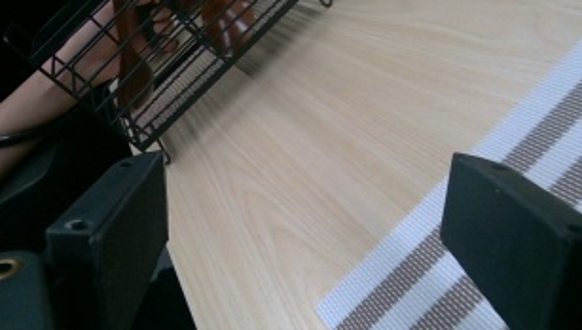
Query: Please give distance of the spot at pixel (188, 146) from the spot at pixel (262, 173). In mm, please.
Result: about 103 mm
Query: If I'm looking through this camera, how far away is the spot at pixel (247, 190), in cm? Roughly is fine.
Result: about 27 cm
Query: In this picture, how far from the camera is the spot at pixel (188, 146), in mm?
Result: about 347 mm
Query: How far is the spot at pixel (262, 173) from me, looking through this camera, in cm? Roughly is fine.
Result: about 27 cm
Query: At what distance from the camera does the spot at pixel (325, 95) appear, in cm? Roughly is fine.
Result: about 28 cm
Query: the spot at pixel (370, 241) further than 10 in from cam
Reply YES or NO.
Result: NO
